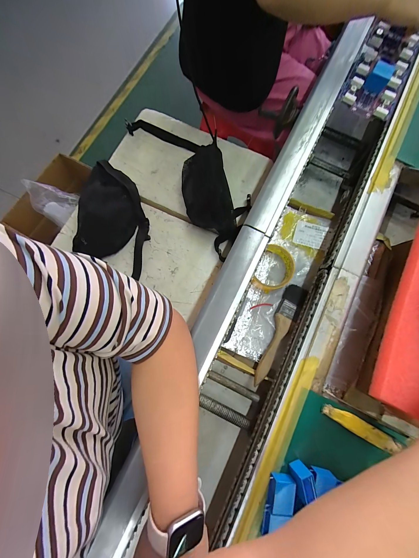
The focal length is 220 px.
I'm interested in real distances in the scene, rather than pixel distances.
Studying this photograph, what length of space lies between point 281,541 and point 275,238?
43.2cm

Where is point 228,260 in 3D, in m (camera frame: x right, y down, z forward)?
(0.031, -0.029, 0.350)

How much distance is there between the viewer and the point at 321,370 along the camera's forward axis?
0.318 meters

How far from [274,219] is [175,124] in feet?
1.645

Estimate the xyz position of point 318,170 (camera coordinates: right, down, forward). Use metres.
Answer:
(0.261, -0.259, 0.522)

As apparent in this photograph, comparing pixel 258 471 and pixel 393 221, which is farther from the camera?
pixel 393 221

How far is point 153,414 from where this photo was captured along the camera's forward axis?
0.834ft

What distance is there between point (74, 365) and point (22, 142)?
1477mm

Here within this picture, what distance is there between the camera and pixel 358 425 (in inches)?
11.89

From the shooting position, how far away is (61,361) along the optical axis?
0.200 meters

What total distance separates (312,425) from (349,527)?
0.384ft

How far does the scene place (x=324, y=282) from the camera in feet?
1.176

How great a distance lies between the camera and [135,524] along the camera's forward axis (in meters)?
0.281

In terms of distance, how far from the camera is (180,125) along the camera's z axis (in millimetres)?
653

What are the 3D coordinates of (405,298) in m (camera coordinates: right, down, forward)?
(0.282, 0.028, 0.314)

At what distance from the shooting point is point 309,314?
34.8cm

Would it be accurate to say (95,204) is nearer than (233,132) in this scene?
Yes

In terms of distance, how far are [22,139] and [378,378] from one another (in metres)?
1.680

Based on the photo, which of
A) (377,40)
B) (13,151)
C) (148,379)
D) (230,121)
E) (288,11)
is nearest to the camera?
(148,379)

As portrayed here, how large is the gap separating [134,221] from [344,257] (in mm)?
491

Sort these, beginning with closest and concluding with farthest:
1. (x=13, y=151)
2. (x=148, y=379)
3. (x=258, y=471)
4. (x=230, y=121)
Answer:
(x=148, y=379)
(x=258, y=471)
(x=230, y=121)
(x=13, y=151)

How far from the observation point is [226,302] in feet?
1.104

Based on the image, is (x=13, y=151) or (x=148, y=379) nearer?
(x=148, y=379)
